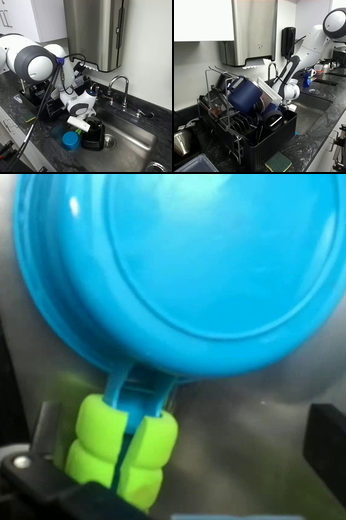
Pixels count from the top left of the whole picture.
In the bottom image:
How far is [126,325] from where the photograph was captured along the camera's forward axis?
0.418ft

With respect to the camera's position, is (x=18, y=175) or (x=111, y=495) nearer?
(x=111, y=495)

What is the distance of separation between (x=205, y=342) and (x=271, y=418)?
7.6cm

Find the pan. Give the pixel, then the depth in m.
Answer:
(203, 259), 0.134 m

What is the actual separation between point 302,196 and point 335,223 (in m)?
0.01

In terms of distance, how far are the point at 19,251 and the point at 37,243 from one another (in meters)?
0.01

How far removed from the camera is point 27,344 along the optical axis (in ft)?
0.53

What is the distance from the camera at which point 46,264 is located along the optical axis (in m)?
0.14

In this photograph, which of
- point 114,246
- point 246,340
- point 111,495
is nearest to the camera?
point 111,495

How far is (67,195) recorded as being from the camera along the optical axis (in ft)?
0.39

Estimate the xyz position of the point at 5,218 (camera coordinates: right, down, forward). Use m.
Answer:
(-0.058, -0.045, 0.152)

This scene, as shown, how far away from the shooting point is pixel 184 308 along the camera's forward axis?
5.24 inches

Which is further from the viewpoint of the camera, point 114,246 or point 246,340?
point 246,340

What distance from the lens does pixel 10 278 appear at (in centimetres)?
15.5

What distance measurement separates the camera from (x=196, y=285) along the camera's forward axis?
0.13 meters

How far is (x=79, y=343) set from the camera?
0.15 meters

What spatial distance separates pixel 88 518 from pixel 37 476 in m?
0.03

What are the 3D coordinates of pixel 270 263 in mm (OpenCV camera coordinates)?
(29, -25, 143)
